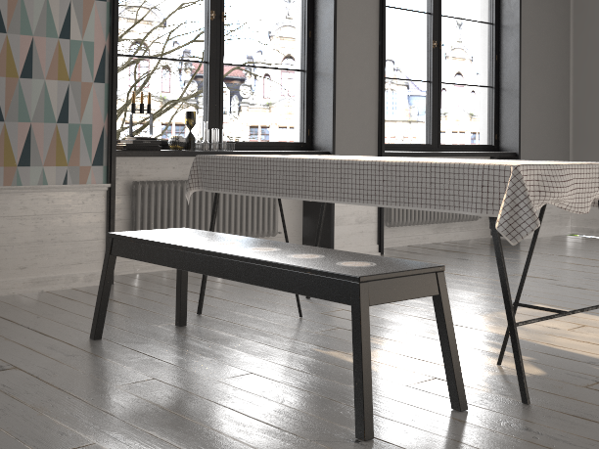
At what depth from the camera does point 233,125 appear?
4368 cm

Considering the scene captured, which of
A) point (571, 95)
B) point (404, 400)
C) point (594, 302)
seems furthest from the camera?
point (571, 95)

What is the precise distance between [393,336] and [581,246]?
4010 mm

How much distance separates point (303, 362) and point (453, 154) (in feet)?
13.7

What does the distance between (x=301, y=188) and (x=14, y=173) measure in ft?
6.52

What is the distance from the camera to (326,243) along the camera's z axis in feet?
21.0

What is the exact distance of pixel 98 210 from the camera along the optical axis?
5.17 m

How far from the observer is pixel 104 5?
16.6 feet

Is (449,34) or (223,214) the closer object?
(223,214)

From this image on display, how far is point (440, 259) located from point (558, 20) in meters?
3.14

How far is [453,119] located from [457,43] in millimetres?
4945

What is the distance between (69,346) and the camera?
3662 millimetres

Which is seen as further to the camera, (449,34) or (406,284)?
(449,34)

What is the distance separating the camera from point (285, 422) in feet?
8.90

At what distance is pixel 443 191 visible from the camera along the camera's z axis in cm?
305

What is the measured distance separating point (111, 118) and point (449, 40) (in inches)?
2020

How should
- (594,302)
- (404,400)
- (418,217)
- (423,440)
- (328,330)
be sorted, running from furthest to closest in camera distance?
(418,217) → (594,302) → (328,330) → (404,400) → (423,440)

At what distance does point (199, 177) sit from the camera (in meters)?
4.22

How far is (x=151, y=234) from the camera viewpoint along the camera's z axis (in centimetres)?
369

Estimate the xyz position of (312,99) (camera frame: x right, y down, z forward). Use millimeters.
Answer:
(99, -938, 6439)

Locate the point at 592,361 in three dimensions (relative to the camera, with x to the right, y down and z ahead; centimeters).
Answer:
(116, 54, 348)

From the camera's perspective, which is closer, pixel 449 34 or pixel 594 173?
pixel 594 173

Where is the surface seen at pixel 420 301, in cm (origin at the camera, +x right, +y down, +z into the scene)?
(65, 41, 474)
